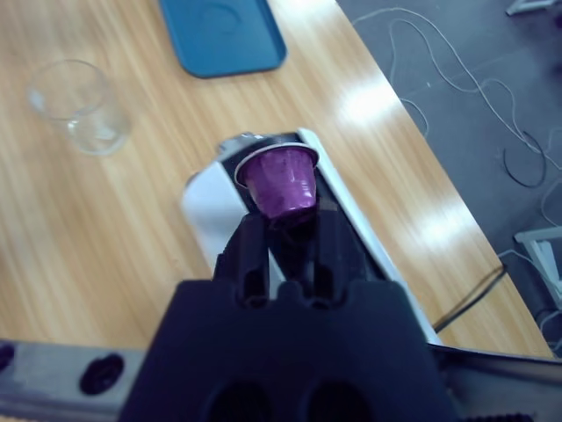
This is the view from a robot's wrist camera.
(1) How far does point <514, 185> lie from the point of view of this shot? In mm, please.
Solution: 1552
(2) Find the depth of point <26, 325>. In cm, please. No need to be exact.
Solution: 27
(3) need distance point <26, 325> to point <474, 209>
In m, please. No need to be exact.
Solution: 1.77
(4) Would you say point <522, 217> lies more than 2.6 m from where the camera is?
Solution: No
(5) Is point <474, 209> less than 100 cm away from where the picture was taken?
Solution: No
